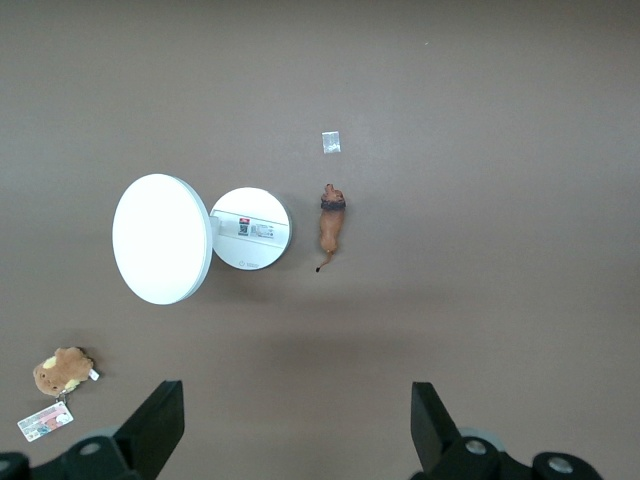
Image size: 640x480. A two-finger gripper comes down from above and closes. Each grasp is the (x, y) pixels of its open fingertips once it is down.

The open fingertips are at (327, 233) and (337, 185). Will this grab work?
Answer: No

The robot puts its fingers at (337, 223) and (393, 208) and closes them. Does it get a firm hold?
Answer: No

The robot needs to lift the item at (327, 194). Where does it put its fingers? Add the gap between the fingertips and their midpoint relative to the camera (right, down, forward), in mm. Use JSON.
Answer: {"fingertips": [[308, 205], [357, 213]], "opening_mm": 67, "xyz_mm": [13, -48, 529]}

